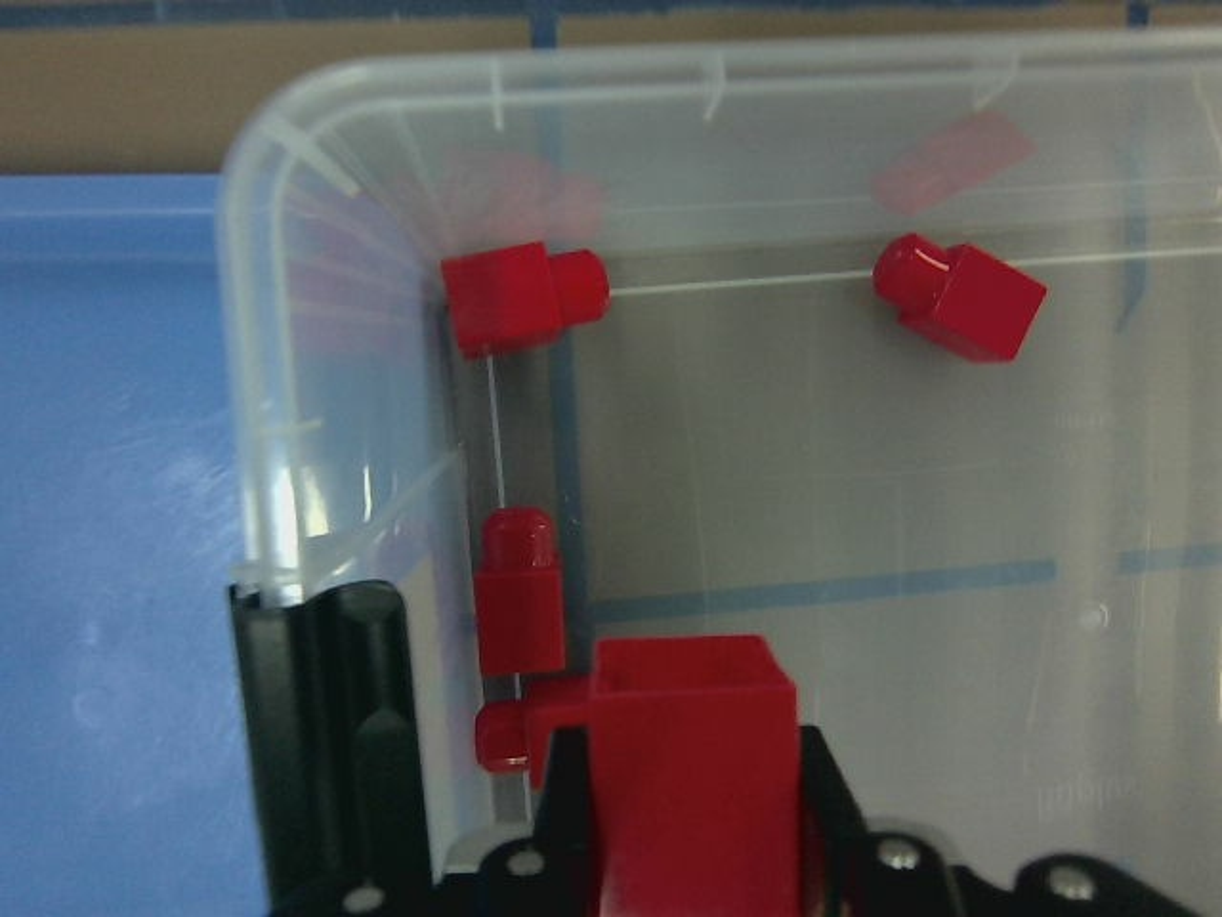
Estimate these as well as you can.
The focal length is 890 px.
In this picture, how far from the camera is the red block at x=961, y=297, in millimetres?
about 321 mm

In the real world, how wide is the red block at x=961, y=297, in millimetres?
about 37 mm

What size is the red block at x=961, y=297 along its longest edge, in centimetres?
about 5.9 cm

